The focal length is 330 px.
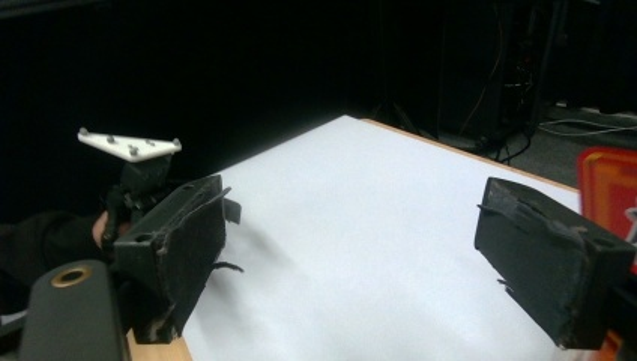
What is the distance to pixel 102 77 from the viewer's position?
0.962m

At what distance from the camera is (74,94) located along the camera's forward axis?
93.1 cm

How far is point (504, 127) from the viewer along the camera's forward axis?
1.674 m

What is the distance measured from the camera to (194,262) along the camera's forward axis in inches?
2.99

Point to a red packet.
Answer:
(609, 187)

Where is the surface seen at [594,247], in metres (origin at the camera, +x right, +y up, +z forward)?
(0.051, -0.012, 0.060)

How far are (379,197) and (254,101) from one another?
947 millimetres

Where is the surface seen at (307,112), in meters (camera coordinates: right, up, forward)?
(-0.048, 0.314, 1.512)

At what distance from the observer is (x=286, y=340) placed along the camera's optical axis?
0.331m

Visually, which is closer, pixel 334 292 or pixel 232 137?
pixel 334 292

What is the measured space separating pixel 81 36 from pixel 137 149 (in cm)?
82.0

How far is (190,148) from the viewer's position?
3.932 feet

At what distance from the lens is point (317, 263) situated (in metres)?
0.410

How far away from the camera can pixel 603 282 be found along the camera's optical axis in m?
0.061

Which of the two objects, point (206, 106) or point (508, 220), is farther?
point (206, 106)

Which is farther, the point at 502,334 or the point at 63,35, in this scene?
the point at 63,35

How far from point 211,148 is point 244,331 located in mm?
1000

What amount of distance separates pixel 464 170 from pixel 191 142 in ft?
3.201
